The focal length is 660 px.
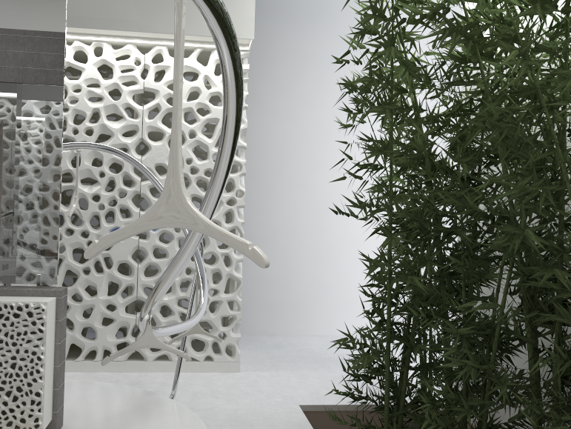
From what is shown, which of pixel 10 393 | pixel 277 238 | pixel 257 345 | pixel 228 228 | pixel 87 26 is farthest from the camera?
pixel 277 238

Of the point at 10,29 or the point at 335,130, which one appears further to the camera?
the point at 335,130

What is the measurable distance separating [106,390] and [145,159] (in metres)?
2.27

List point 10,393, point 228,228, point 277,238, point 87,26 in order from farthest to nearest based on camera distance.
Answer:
point 277,238 → point 228,228 → point 87,26 → point 10,393

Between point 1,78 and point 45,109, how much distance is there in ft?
1.03

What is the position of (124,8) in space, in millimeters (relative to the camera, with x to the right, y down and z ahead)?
(-1428, -1829, 5832)

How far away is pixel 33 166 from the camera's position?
3924 mm

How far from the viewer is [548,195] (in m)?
2.78

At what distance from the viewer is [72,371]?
609cm

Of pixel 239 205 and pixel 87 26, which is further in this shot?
pixel 239 205

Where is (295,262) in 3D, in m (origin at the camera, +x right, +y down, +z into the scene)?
(0.14, 0.64, 8.72)

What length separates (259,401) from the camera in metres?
5.26

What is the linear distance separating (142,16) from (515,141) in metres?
4.17

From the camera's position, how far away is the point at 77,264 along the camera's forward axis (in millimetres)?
6128

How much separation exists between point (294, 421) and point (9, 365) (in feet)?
6.91

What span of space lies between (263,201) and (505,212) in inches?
223

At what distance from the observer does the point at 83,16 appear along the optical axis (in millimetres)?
5778

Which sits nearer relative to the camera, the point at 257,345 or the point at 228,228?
the point at 228,228

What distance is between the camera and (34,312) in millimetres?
3538

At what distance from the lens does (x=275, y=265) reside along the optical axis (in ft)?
28.5

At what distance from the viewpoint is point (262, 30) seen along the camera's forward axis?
28.6 feet

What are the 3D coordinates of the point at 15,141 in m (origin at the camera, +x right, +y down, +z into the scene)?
(-1.62, -0.43, 3.91)

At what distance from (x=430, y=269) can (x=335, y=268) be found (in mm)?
5186
